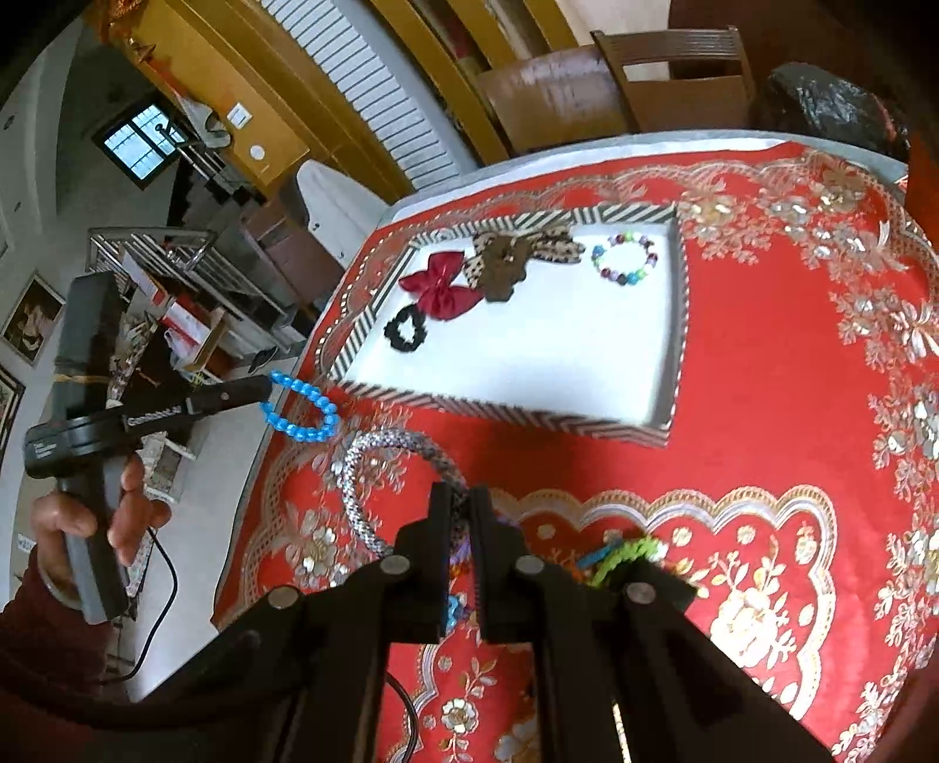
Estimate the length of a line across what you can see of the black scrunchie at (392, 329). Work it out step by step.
Real size ~ 5.1 cm
Edge pixels: (391, 345), (424, 313)
Apparent size = sqrt((424 - 391)**2 + (345 - 313)**2) = 46 px
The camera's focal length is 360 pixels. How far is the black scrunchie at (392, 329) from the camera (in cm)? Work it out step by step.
Distance from the camera = focal length * real size / apparent size = 360 * 5.1 / 46 = 39.9 cm
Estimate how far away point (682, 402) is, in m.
0.214
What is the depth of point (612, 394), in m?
0.243
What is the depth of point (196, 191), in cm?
264.4
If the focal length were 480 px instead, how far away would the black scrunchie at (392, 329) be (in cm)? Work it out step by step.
Distance from the camera = focal length * real size / apparent size = 480 * 5.1 / 46 = 53.2 cm
